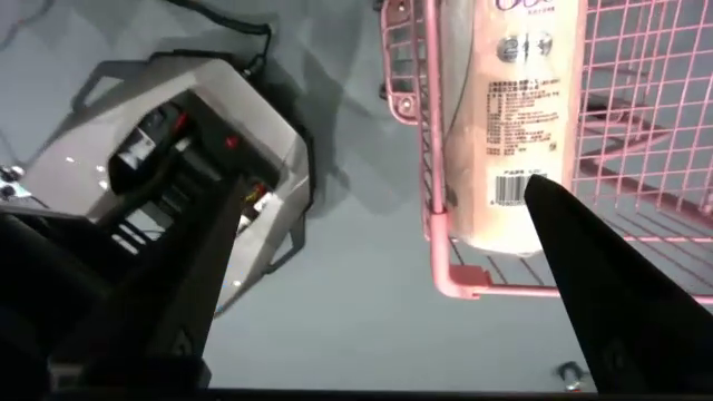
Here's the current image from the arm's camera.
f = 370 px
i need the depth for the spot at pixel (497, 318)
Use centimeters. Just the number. 118
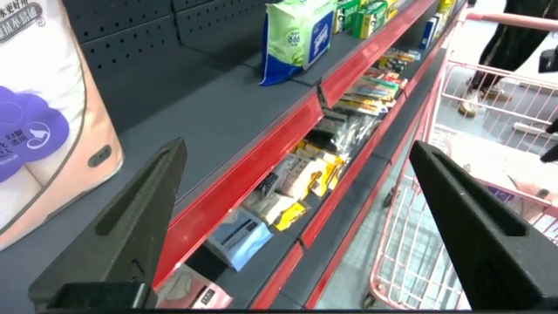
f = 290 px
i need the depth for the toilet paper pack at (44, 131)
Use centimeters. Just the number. 23
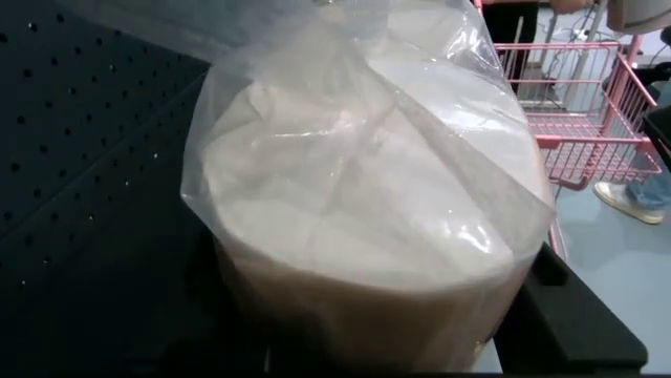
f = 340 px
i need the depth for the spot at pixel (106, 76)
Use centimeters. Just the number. 33
